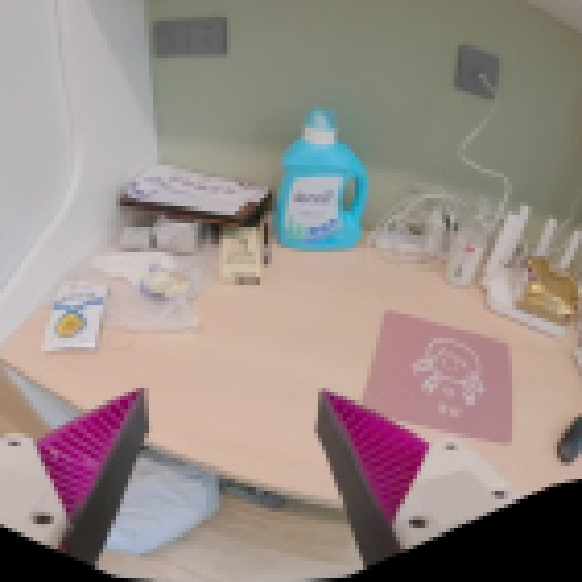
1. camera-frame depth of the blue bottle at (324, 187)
~0.651 m
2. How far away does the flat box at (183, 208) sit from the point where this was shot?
~0.668 m
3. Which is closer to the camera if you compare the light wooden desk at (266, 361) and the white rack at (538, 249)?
the light wooden desk
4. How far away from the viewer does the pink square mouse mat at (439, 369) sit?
~0.539 m
